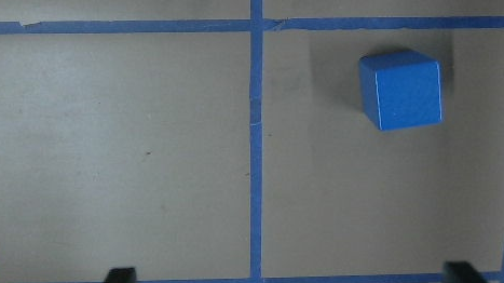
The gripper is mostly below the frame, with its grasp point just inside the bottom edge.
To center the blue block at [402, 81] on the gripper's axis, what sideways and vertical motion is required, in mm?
Right 101 mm, up 44 mm.
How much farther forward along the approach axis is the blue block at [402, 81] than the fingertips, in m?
0.220 m.
